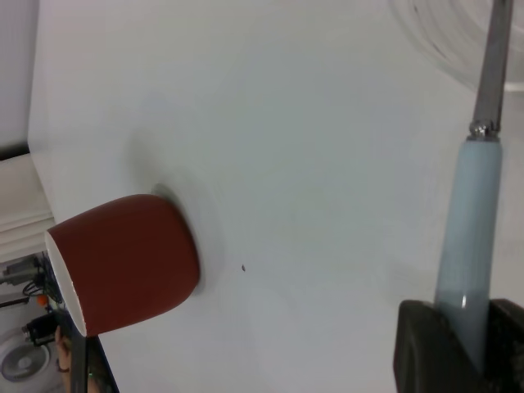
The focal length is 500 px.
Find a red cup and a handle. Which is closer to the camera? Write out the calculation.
Red cup: pixel (124, 258), depth ≈ 33.1 cm
Handle: pixel (464, 270), depth ≈ 11.4 cm
Depths: 11.4 < 33.1
Closer to the camera: handle
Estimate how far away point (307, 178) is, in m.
0.225
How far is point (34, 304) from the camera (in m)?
2.682
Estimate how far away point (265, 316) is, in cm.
30.1
